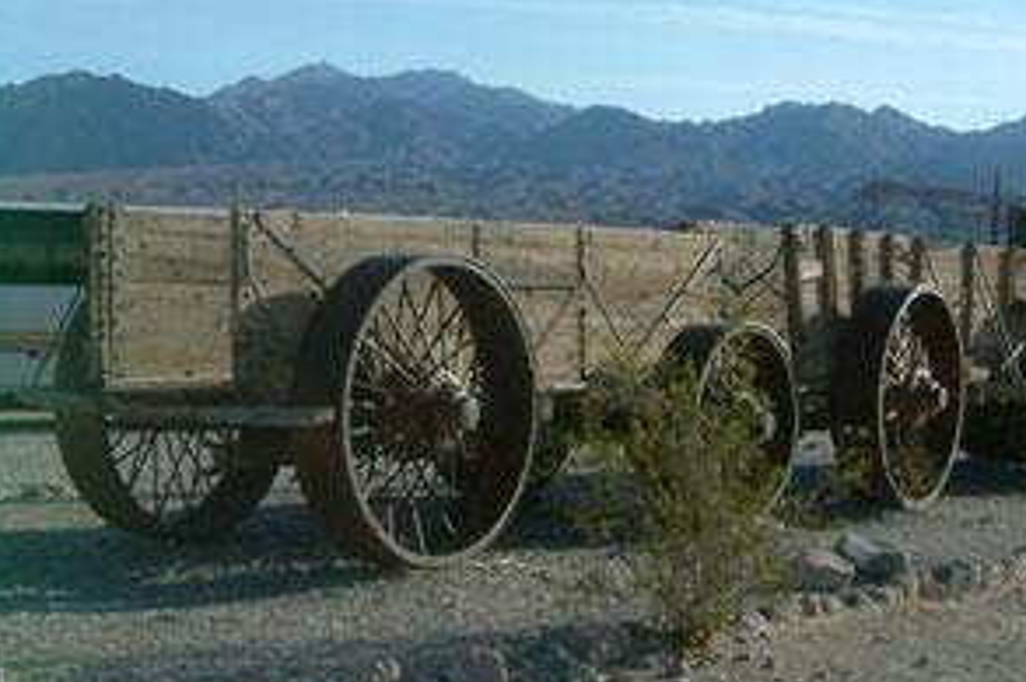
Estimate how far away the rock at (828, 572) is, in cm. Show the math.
Opposite edges: (792, 570), (855, 570)
Real span ≈ 34.5 cm
Span in pixels = 855 − 792 = 63 px
Focal length ≈ 2370 px
Depth = focal length × real span ÷ span in pixels = 2370 × 34.5 ÷ 63 = 1297.9 cm
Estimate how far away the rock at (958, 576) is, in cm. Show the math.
Opposite edges: (928, 575), (981, 575)
Real span ≈ 30.7 cm
Span in pixels = 981 − 928 = 53 px
Depth = focal length × real span ÷ span in pixels = 2370 × 30.7 ÷ 53 = 1372.8 cm
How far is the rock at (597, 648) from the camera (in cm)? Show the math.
Opposite edges: (549, 646), (636, 642)
Real span ≈ 40.9 cm
Span in pixels = √((636 − 549)² + (646 − 642)²) = 87 px
Depth = focal length × real span ÷ span in pixels = 2370 × 40.9 ÷ 87 = 1114.2 cm
